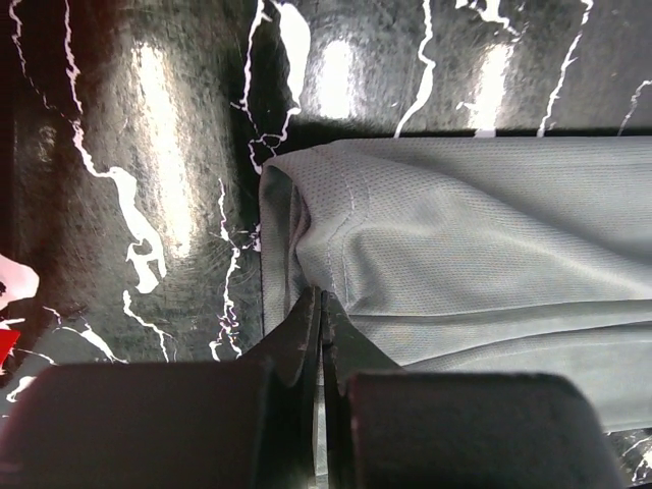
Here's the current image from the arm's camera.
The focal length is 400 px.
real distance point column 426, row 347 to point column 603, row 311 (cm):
9.4
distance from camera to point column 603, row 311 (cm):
19.6
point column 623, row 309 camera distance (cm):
19.9
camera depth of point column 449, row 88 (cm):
13.2
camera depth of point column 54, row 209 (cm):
13.1
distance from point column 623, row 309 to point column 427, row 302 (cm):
10.9
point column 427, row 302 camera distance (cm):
17.4
